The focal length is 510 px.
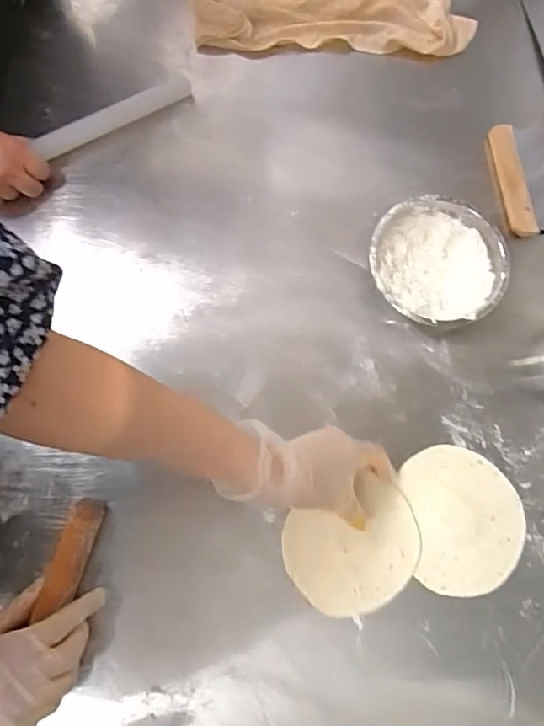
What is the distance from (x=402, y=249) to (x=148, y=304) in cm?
29.5

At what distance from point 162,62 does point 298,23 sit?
0.19 m

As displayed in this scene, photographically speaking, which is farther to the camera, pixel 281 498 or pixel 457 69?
pixel 457 69

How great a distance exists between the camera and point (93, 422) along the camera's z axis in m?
0.38

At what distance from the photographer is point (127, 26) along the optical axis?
0.66 metres

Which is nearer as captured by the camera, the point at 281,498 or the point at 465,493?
the point at 281,498

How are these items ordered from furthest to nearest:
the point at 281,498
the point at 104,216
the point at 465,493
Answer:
the point at 104,216
the point at 465,493
the point at 281,498

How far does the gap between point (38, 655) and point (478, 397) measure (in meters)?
0.47

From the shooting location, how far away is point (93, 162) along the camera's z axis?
617 millimetres

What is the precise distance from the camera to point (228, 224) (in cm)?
61.0

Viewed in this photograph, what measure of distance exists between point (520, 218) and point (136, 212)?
18.27 inches

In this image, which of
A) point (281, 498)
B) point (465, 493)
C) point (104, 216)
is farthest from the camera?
point (104, 216)

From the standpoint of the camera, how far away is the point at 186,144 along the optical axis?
62.6 centimetres

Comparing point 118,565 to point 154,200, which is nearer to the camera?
point 118,565

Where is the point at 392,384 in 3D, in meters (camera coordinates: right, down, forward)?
(0.134, 0.020, 0.561)

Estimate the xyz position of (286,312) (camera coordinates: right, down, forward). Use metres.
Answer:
(0.018, -0.061, 0.575)

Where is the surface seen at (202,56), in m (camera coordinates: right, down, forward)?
(-0.095, -0.417, 0.642)

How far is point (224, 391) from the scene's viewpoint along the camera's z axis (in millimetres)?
580

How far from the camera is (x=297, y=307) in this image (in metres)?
0.57

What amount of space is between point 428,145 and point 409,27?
0.18 m

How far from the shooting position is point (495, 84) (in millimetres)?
612

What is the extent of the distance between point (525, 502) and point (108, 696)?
2.029ft

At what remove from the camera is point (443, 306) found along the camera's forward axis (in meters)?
0.54
